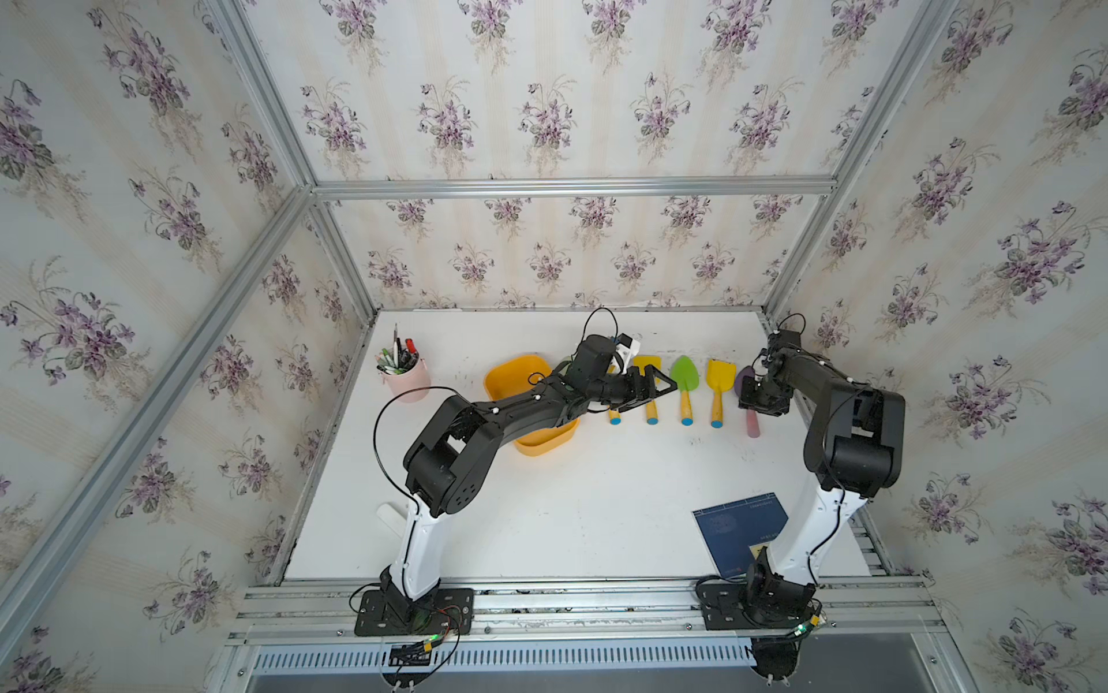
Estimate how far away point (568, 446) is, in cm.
95.4
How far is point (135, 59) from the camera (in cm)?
58.3
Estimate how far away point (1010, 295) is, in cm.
66.0
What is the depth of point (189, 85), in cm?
65.8
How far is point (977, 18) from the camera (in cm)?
68.7
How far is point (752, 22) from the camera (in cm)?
76.5
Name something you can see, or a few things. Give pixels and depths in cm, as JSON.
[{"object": "aluminium rail frame", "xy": [594, 630], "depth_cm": 73.9}, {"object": "blue booklet", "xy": [727, 531], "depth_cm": 83.5}]
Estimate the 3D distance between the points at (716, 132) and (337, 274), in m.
0.983
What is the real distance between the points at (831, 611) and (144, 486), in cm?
112.3
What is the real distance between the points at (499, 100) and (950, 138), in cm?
82.1
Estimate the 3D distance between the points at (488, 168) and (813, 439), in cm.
82.8
